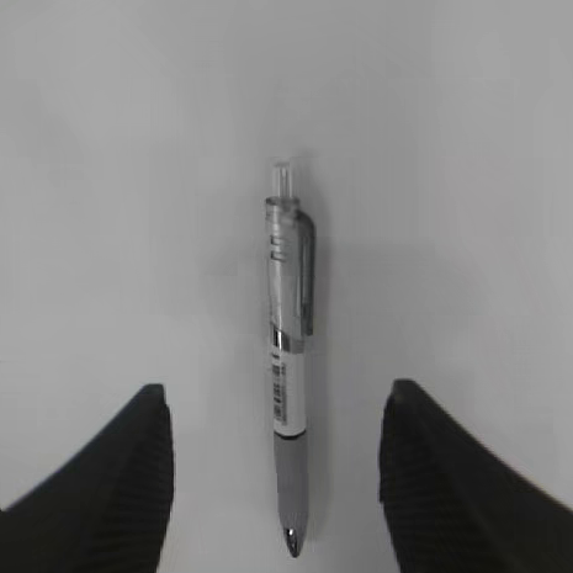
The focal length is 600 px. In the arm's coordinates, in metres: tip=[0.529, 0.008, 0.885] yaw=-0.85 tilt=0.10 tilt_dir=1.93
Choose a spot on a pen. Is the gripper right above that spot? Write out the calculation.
Pen: pixel (290, 227)
Going straight down, the gripper lands at: (291, 257)
Offset right in the image ~ -0.001 m
Offset up in the image ~ 0.010 m
Image right, in the arm's axes = (cos(yaw), sin(yaw)) = (cos(-0.85), sin(-0.85)) = (0.660, -0.751)
Image up, in the arm's axes = (-sin(yaw), cos(yaw)) = (0.751, 0.660)
Move = offset right * image right + offset up * image up = -0.001 * (0.660, -0.751) + 0.010 * (0.751, 0.660) = (0.007, 0.007) m
Target = tip + move = (0.529, 0.008) + (0.007, 0.007) = (0.536, 0.015) m
Distance to move = sqrt(0.007**2 + 0.007**2) = 0.010 m
Lined up (within 0.02 m)? 0.010 < 0.02, so yes
